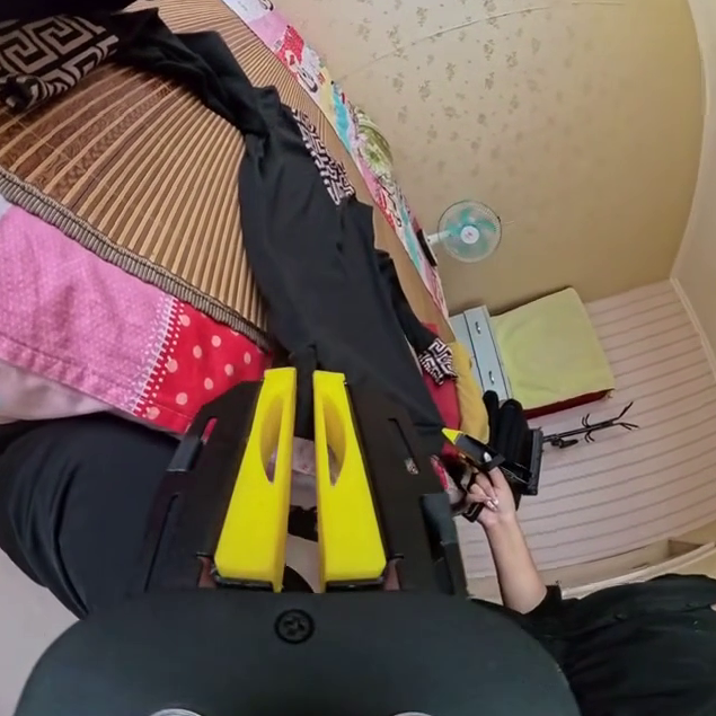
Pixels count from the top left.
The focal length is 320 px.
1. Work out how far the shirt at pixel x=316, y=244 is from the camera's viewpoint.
Somewhere near 408 mm.
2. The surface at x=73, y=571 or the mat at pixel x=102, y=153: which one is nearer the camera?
The surface at x=73, y=571 sits closer.
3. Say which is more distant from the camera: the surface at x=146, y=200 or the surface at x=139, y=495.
I think the surface at x=146, y=200.
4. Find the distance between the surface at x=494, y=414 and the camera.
About 1055 mm from the camera.
